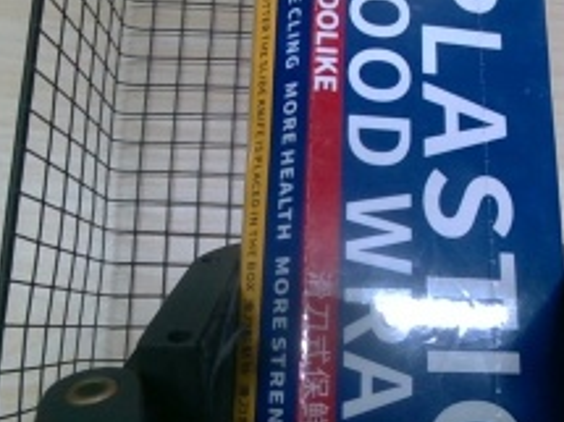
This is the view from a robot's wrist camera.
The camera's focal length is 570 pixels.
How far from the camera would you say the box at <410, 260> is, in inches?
about 3.3 inches
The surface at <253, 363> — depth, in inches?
about 3.2 inches
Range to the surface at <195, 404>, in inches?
about 2.8 inches
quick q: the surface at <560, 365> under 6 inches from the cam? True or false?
true
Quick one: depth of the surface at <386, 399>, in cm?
about 7.8 centimeters
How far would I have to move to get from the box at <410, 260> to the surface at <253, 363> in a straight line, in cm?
about 2.8 centimeters
